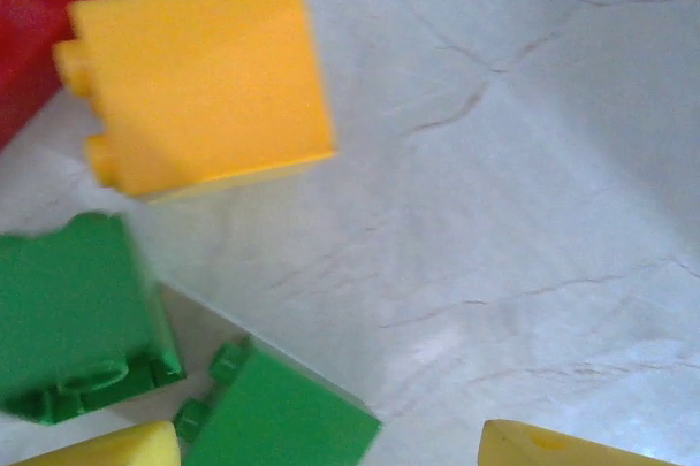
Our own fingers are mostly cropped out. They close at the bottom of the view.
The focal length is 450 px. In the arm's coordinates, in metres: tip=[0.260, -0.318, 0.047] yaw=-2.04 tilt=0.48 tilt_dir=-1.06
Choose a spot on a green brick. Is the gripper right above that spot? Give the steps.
Green brick: at (280, 438)
Spot straight below the gripper: (313, 422)
Error right in the image ≈ -0.008 m
Error up in the image ≈ -0.003 m
Image right, in the arm's axes = (cos(yaw), sin(yaw)) = (cos(-2.04), sin(-2.04)) = (-0.452, -0.892)
Image up, in the arm's axes = (-sin(yaw), cos(yaw)) = (0.892, -0.452)
Move = error right · image right + error up · image up = -0.008 · (-0.452, -0.892) + (-0.003) · (0.892, -0.452) = (0.001, 0.008) m
New position = tip + move = (0.260, -0.318) + (0.001, 0.008) = (0.261, -0.310) m
Distance to move = √(0.001² + 0.008²) = 0.008 m
Lined up (within 0.02 m)? 0.008 < 0.02, so yes
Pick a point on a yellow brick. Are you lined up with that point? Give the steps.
Yellow brick: at (206, 93)
Spot straight below the gripper: (313, 422)
Error right in the image ≈ -0.023 m
Error up in the image ≈ 0.067 m
Image right, in the arm's axes = (cos(yaw), sin(yaw)) = (cos(-2.04), sin(-2.04)) = (-0.452, -0.892)
Image up, in the arm's axes = (-sin(yaw), cos(yaw)) = (0.892, -0.452)
Move = error right · image right + error up · image up = -0.023 · (-0.452, -0.892) + 0.067 · (0.892, -0.452) = (0.070, -0.010) m
New position = tip + move = (0.260, -0.318) + (0.070, -0.010) = (0.330, -0.328) m
Distance to move = √(0.070² + (-0.010)²) = 0.071 m
Lined up (within 0.02 m)? 0.071 ≥ 0.02, so no
